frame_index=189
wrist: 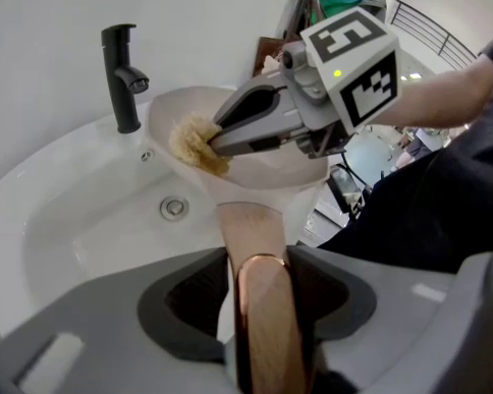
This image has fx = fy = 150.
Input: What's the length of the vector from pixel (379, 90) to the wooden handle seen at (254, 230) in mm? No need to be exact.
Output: Around 140 millimeters, point to point.
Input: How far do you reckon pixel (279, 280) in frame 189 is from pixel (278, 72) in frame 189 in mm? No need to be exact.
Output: 195 millimeters or so.
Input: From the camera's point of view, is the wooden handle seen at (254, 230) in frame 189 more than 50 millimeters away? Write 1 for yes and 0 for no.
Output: 1
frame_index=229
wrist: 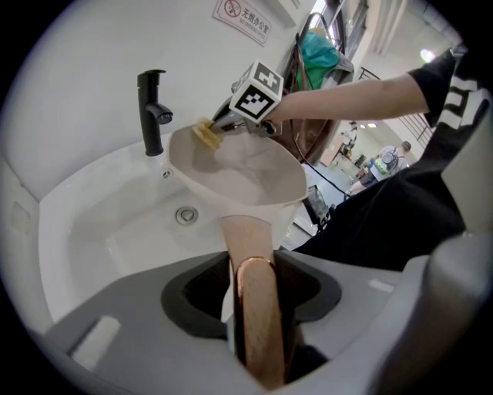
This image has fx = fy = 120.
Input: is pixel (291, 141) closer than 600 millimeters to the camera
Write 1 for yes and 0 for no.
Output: 1
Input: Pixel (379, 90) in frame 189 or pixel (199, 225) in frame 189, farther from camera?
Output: It would be pixel (199, 225) in frame 189.
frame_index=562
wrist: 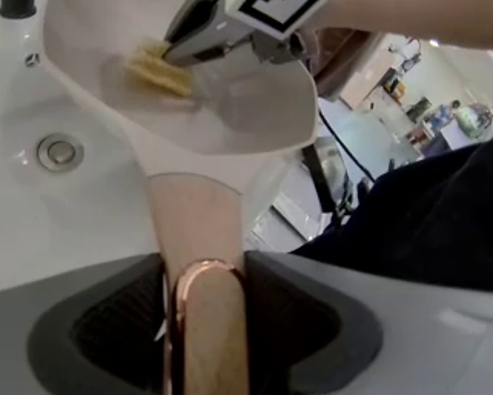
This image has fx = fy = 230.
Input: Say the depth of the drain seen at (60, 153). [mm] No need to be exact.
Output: The depth is 240 millimeters.
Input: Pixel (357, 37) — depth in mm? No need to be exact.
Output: 430 millimeters.
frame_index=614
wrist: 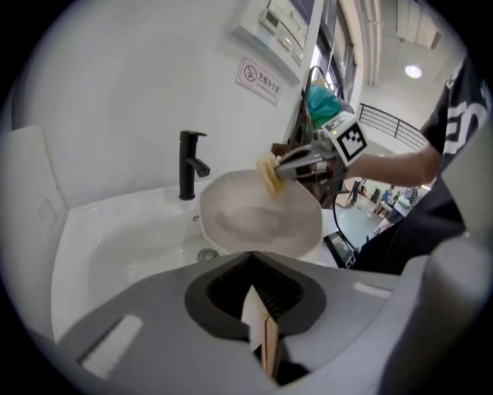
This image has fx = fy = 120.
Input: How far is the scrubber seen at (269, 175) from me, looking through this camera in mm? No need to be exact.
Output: Looks like 232 millimeters.
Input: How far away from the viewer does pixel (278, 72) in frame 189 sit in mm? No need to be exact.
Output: The camera is 135 millimeters from pixel (278, 72) in frame 189.
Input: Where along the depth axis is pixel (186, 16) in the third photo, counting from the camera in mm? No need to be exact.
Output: Its depth is about 201 millimeters.
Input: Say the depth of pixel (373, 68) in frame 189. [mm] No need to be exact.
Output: Estimated at 59 millimeters.
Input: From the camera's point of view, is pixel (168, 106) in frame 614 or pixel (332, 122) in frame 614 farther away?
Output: Pixel (168, 106) in frame 614, by depth.
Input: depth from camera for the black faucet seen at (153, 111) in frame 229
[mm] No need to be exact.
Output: About 136 millimeters.
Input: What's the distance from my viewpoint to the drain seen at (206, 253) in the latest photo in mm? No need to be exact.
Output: I'd say 324 millimeters.
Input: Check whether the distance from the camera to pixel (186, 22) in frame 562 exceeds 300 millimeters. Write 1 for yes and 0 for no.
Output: 0
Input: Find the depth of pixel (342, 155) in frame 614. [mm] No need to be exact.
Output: I'd say 158 millimeters.
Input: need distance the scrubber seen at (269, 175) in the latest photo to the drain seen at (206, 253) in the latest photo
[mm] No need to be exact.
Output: I get 293 millimeters.
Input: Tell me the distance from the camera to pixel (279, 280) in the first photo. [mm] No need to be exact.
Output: Approximately 83 millimeters.
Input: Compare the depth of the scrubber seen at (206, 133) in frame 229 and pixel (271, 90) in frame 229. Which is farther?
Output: The scrubber seen at (206, 133) in frame 229 is deeper.
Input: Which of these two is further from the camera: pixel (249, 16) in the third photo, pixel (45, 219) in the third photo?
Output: Pixel (45, 219) in the third photo is the more distant one.
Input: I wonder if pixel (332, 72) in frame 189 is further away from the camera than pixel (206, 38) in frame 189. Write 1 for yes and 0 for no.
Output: 0
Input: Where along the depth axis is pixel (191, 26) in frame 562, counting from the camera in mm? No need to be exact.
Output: 214 millimeters from the camera.
